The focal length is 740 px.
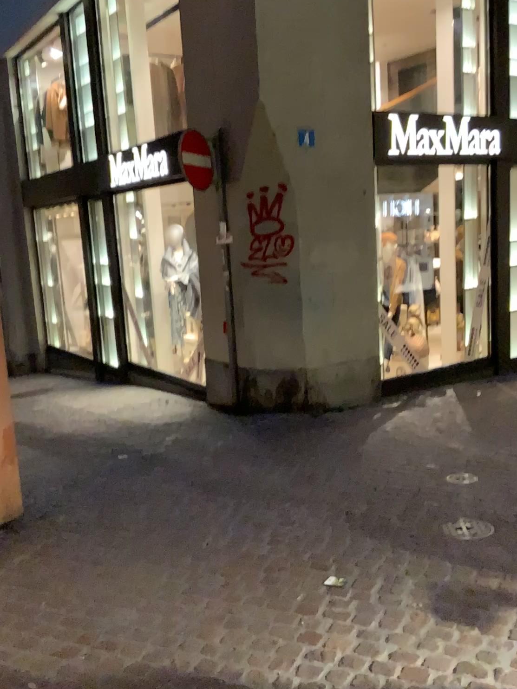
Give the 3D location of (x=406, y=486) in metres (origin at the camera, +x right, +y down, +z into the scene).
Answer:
(0.93, 0.89, 4.65)

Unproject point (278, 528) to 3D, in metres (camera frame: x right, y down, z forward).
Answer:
(0.10, 1.00, 4.02)

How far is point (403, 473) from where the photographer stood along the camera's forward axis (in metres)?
4.93

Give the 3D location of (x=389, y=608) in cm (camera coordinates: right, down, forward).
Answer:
(54, 108, 304)

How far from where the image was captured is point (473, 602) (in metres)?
3.08

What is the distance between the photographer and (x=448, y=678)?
252cm

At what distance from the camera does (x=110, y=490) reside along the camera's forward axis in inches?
184

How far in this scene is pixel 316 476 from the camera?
4.92 metres

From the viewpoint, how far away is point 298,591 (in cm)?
324

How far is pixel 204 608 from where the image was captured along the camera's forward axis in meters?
3.08

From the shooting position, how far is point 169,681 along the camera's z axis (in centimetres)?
255

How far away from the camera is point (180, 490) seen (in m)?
4.67
